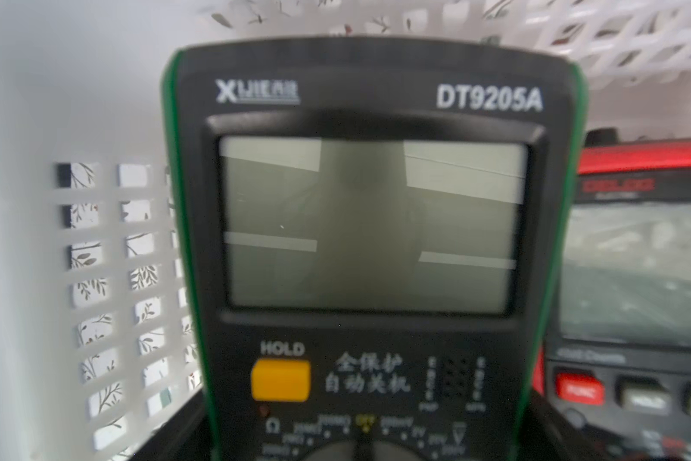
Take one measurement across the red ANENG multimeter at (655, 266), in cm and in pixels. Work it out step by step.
True span ≈ 8.4 cm
Endpoints: (655, 141), (655, 457)
Apparent span = 457 − 141 = 316 px
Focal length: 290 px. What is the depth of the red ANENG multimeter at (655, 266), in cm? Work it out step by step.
Depth = focal length × true span ÷ apparent span = 290 × 8.4 ÷ 316 = 7.7 cm
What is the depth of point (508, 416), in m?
0.064
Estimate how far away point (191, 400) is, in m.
0.081
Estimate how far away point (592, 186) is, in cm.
8.2
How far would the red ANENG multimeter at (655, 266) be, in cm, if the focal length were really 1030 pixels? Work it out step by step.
Depth = focal length × true span ÷ apparent span = 1030 × 8.4 ÷ 316 = 27.4 cm
